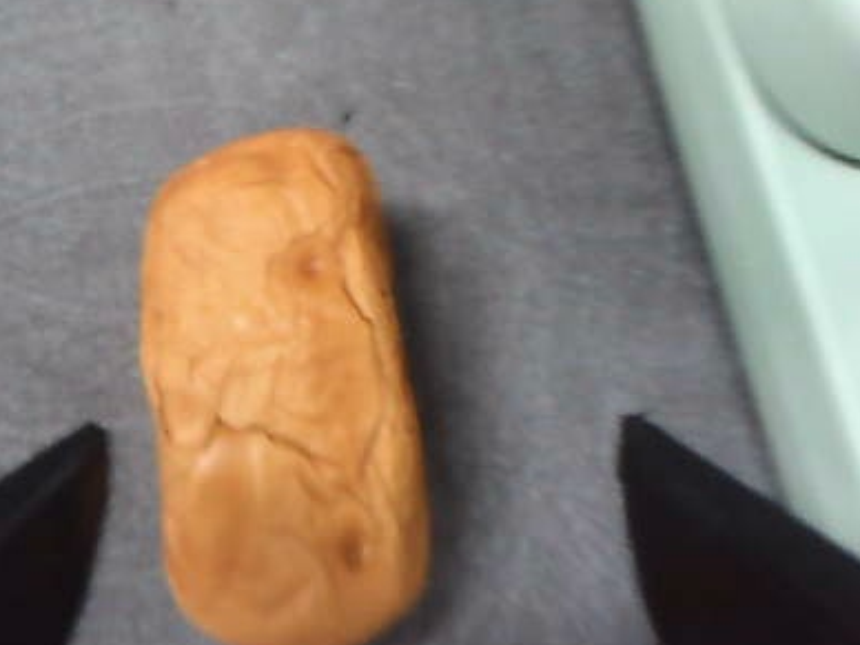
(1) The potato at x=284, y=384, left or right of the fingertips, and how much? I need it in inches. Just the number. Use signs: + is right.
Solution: -0.5
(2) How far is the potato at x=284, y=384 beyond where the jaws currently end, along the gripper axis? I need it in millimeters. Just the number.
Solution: 37
